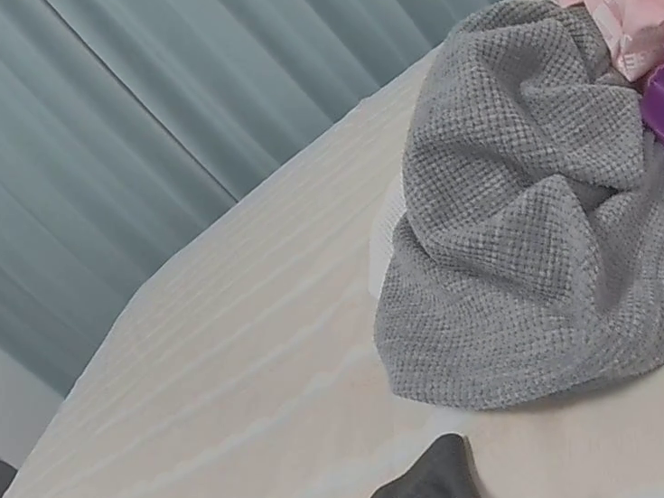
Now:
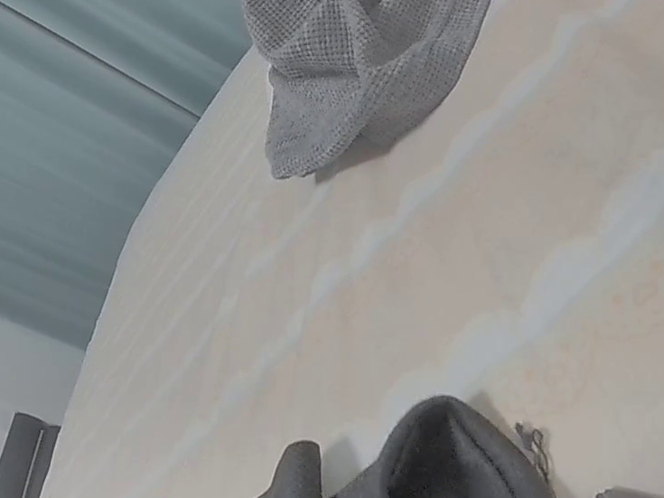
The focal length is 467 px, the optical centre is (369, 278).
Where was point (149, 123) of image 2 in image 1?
[181, 183]
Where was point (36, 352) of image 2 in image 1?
[3, 380]
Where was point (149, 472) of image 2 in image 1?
out of view
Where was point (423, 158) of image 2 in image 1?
[640, 457]
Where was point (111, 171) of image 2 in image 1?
[131, 226]
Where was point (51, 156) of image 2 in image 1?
[76, 194]
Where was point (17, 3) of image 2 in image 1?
[86, 33]
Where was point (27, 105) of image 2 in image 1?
[67, 136]
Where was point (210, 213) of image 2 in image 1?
[252, 348]
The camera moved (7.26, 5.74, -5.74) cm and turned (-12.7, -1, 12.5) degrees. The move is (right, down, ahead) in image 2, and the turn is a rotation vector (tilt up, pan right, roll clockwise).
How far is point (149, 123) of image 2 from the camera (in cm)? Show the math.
In image 1: (181, 183)
Lens distortion: too large to triangulate
Depth ≈ 149.3 cm
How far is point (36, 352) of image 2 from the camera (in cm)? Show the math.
In image 1: (3, 380)
Lens distortion: too large to triangulate
Depth ≈ 220.5 cm
